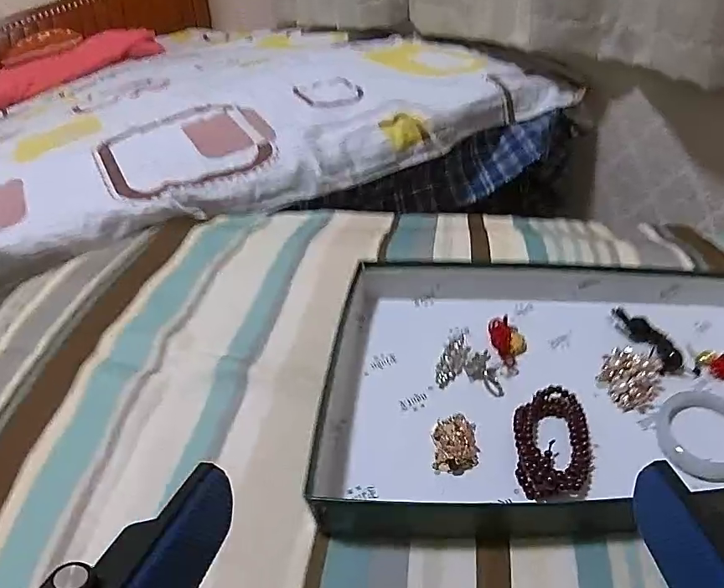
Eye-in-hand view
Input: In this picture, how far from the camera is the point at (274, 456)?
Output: 28.8 cm
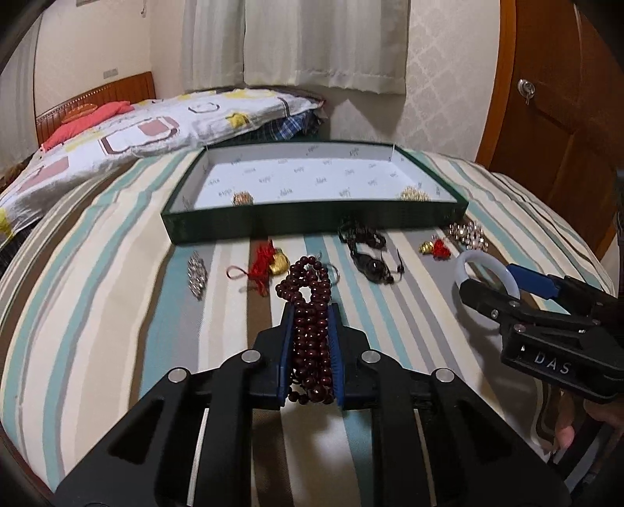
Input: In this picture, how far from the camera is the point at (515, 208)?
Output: 33.9 cm
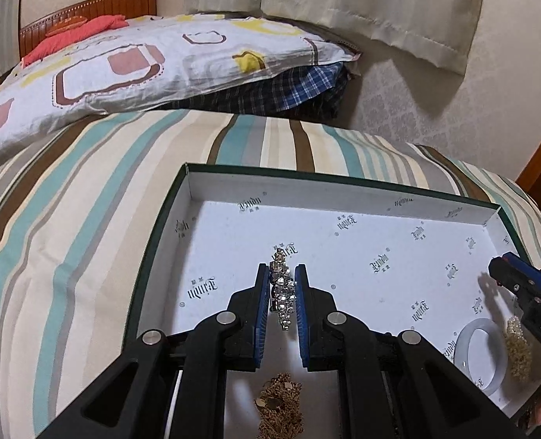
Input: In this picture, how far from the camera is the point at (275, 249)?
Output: 16.4 cm
